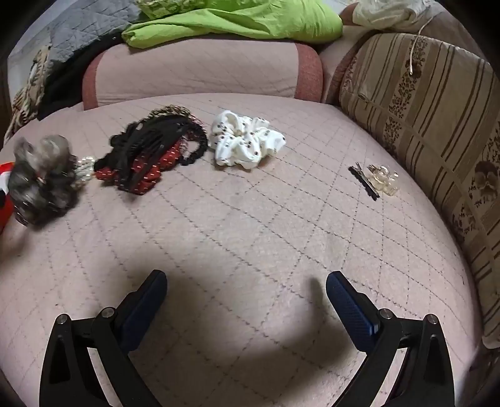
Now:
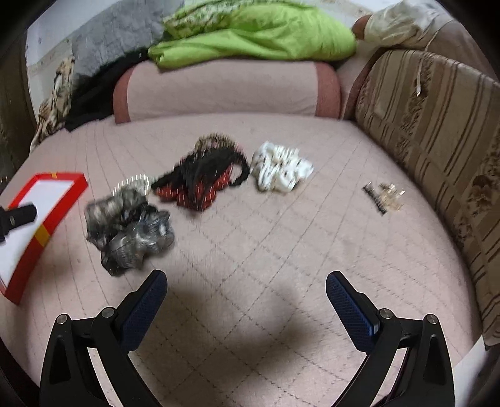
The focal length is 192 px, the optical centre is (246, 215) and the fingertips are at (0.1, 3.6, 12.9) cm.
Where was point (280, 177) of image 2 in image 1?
[241, 148]
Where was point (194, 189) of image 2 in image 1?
[129, 165]
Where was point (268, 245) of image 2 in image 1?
[219, 238]
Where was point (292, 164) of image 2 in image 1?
[259, 135]
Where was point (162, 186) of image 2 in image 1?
[103, 166]
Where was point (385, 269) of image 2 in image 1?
[381, 266]
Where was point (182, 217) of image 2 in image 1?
[119, 202]
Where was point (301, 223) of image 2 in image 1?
[268, 208]
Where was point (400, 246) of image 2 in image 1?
[398, 239]
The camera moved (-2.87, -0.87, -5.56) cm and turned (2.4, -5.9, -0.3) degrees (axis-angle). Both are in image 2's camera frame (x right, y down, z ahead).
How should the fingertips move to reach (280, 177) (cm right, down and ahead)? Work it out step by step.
Match in image 1: (241, 148)
Lens distortion: small
Corrected for the turn = (241, 148) rotated by (-2.4, 5.9, 0.3) degrees = (261, 157)
Disparity in y = 157 - 177 = -20 px
Pixels from centre = 157 - 215 = -58 px
Depth = (focal length * move down - pixels from centre * move ahead) / disparity = (192 * (-0.87) - (-58) * (-5.56)) / (-20) = (-167.04 - 322.48) / (-20) = -489.52 / (-20) = 24.5 cm
Right of the camera: about 4.3 cm
Down from the camera: about -5.0 cm
From the fingertips = (right, down, depth) - fingertips = (4.3, -5.0, 24.5) - (0.1, 3.6, 12.9) = (4.2, -8.6, 11.6) cm
Between the fingers? no
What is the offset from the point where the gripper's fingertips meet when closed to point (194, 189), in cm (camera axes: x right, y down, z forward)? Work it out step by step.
Match in image 1: (129, 165)
Lens distortion: too large to triangulate
Depth: about 20.3 cm
Right of the camera: about -5.8 cm
Down from the camera: about -2.8 cm
From the fingertips = (right, down, depth) - fingertips = (-5.8, -2.8, 20.3) - (0.1, 3.6, 12.9) = (-5.9, -6.4, 7.4) cm
Between the fingers? no
